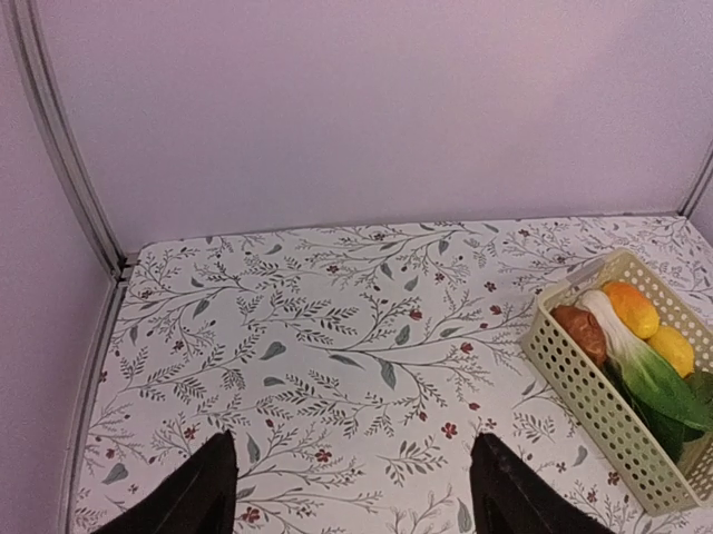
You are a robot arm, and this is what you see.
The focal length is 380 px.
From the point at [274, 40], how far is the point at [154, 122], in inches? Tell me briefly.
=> Straight-line distance, the point at [274, 40] to the point at [154, 122]: 7.2 inches.
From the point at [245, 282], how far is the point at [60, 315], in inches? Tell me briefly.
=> Straight-line distance, the point at [245, 282] to the point at [60, 315]: 10.2 inches.
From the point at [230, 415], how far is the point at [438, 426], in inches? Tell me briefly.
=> Straight-line distance, the point at [230, 415] to the point at [438, 426]: 8.4 inches.
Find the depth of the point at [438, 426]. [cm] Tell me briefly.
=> The estimated depth of the point at [438, 426] from the camera is 35.3 centimeters.
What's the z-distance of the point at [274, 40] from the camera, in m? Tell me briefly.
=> The estimated depth of the point at [274, 40] from the camera is 0.372 meters.
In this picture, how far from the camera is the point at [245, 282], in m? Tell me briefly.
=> The point at [245, 282] appears at a camera distance of 0.489 meters.
